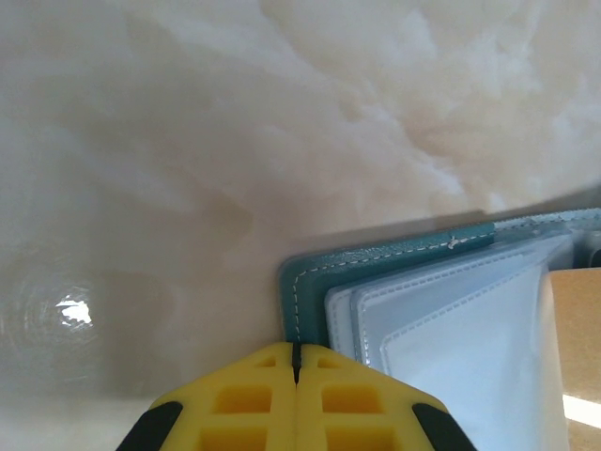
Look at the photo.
[request] which of the spot at column 557, row 264 and the spot at column 50, row 38 does the camera see from farther away
[reply] spot at column 557, row 264
[request] Determine whether the spot at column 386, row 308 is located at a distance greater than 200 mm from the camera.
[reply] nope
[request] Let me know whether the spot at column 394, row 139 is farther from the camera than 140 mm.
[reply] nope
[request] Checking: how far is the spot at column 210, row 309 from my camera right now, in millimeters?
[reply] 87
[request] Tell me how far into the scene the spot at column 266, row 279 sits, measured from the camera. (Unit: millimeters)
[reply] 88
[request] distance from camera to the spot at column 396, row 77, in millimeters?
[reply] 82
